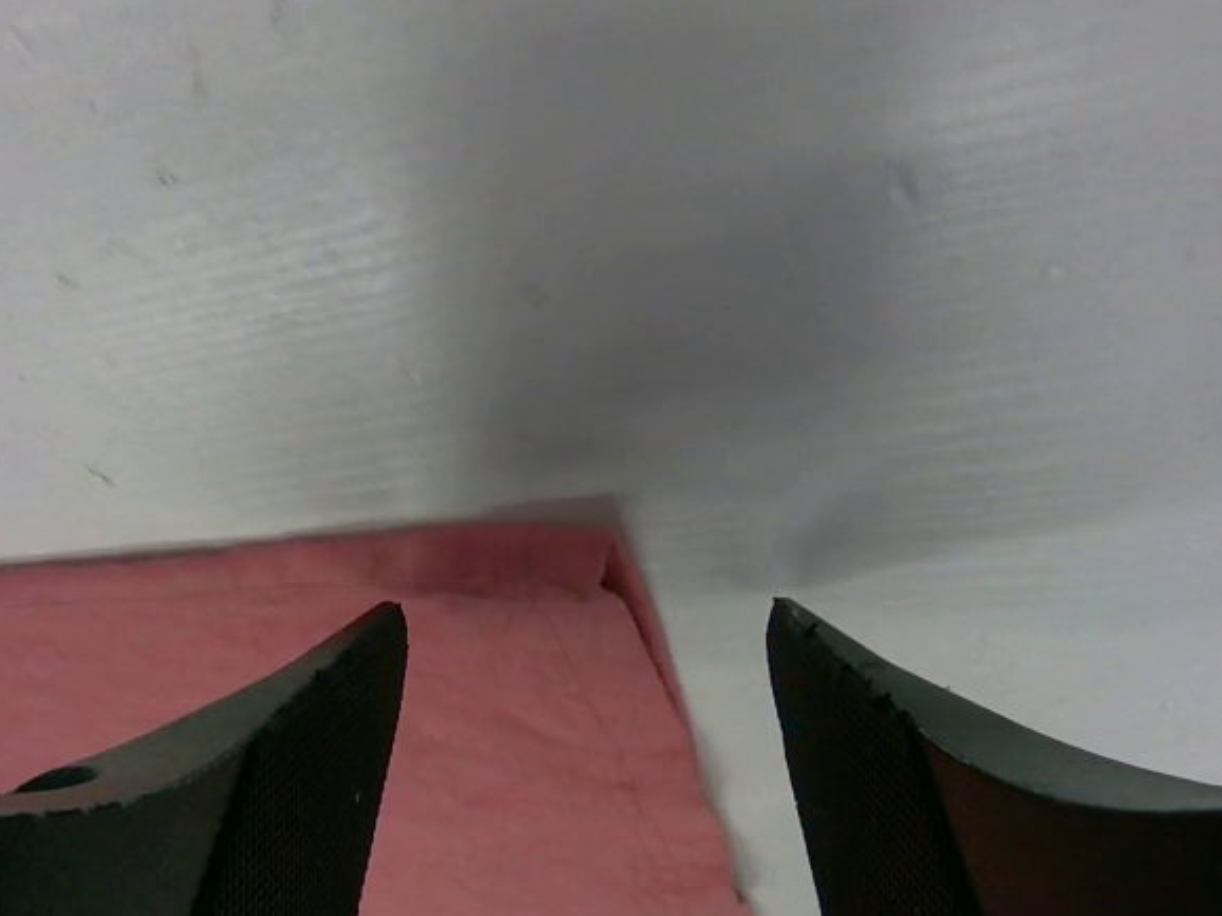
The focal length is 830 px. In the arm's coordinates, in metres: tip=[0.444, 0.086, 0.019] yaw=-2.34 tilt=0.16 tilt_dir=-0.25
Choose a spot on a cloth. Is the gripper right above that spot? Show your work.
Cloth: pixel (551, 851)
Where the gripper would land: (590, 569)
Offset right in the picture ≈ -0.013 m
Offset up in the picture ≈ -0.124 m
Picture right, in the arm's axes = (cos(yaw), sin(yaw)) = (cos(-2.34), sin(-2.34)) = (-0.696, -0.718)
Picture up, in the arm's axes = (-sin(yaw), cos(yaw)) = (0.718, -0.696)
Move = offset right × picture right + offset up × picture up = -0.013 × (-0.696, -0.718) + (-0.124) × (0.718, -0.696) = (-0.080, 0.096) m
Target = tip + move = (0.444, 0.086) + (-0.080, 0.096) = (0.364, 0.182) m
Length of the move = √((-0.080)² + 0.096²) = 0.125 m
Lined up (within 0.02 m)? 0.125 ≥ 0.02, so no
